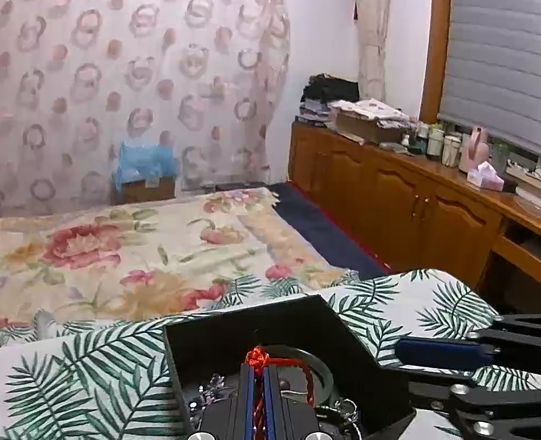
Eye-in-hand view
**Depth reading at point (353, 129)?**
1.80 meters

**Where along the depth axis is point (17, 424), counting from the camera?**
0.17 meters

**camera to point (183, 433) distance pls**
0.19 meters

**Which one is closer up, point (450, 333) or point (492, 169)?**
point (450, 333)

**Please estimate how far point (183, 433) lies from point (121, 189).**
1.74 meters

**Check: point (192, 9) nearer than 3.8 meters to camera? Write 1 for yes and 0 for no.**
1

